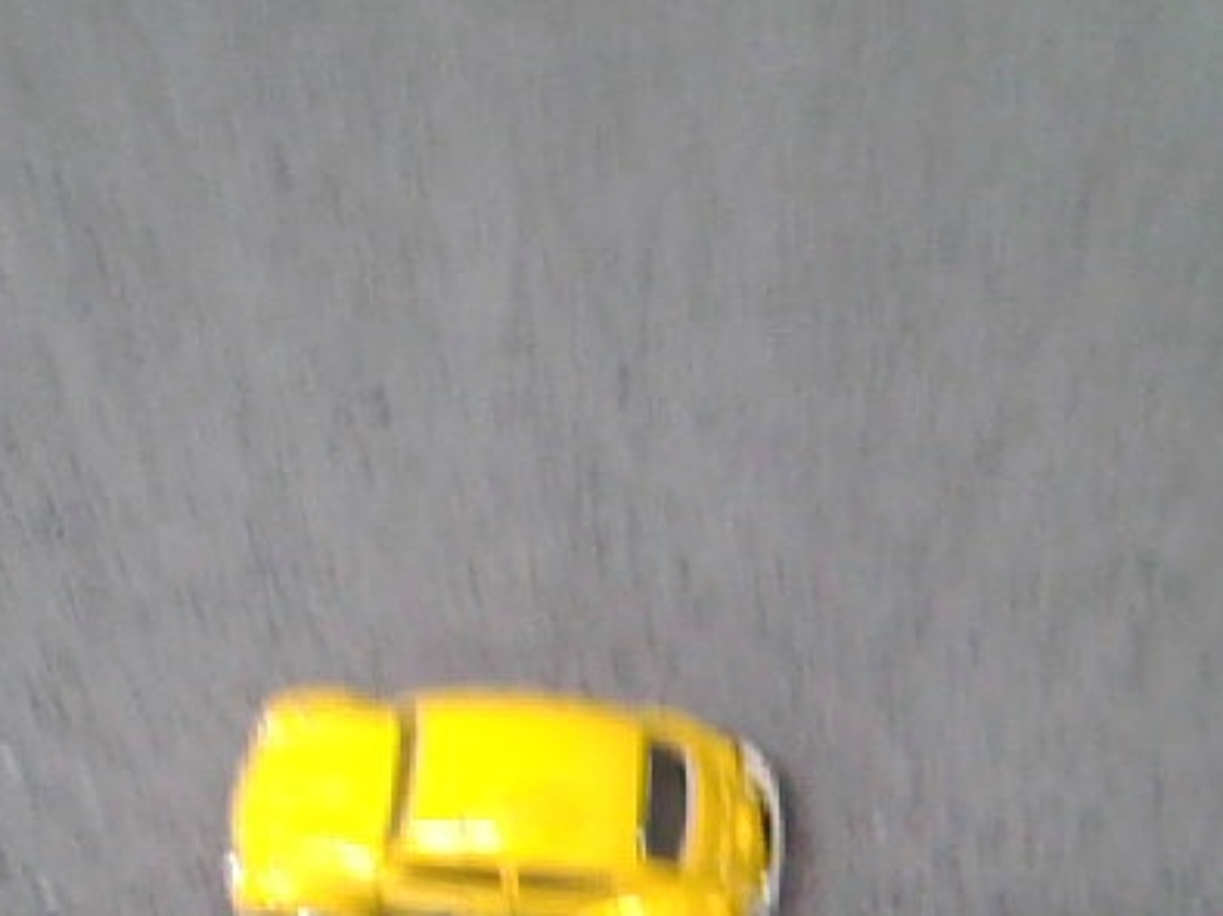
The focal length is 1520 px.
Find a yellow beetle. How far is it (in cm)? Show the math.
Location: (513, 811)
Opposite edges: (234, 804), (779, 834)
Apparent size = sqrt((779 - 234)^2 + (834 - 804)^2) = 546 px
True size ≈ 11.1 cm
Distance from the camera = focal length * true size / apparent size = 1520 * 11.1 / 546 = 30.9 cm
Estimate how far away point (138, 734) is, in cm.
34.4
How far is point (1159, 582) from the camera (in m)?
0.340
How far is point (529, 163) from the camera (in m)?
0.422
